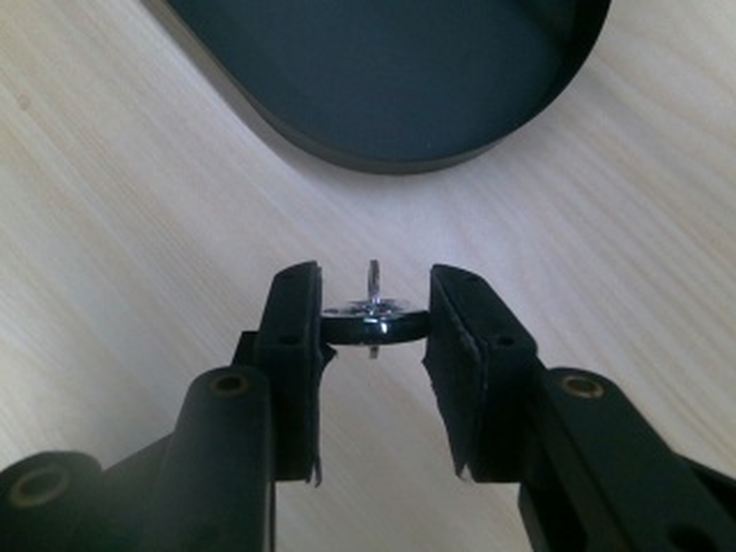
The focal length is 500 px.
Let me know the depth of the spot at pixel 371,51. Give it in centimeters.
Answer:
Somewhere near 20.9 cm.
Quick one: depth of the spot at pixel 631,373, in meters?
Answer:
0.219 m or so.
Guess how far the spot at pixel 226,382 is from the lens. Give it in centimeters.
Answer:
The camera is 7.2 cm from the spot at pixel 226,382.
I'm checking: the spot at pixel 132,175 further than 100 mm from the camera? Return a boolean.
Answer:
true
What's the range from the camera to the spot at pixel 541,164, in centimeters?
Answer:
21.6 cm.
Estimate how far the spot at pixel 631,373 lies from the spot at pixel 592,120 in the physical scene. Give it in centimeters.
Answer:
10.8 cm
